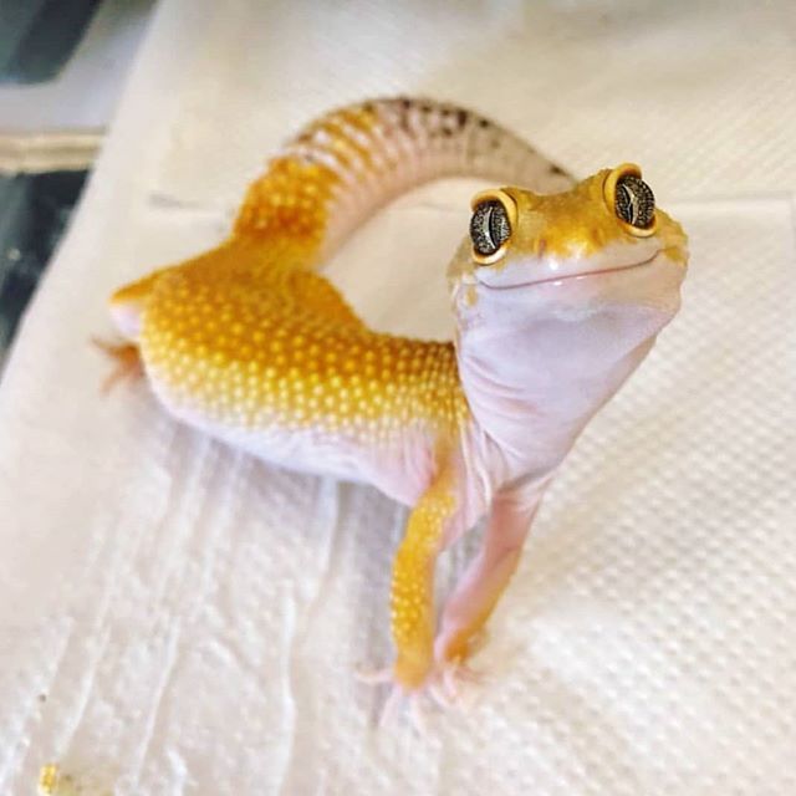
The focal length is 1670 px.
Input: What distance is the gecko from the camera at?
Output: approx. 19.1 centimeters
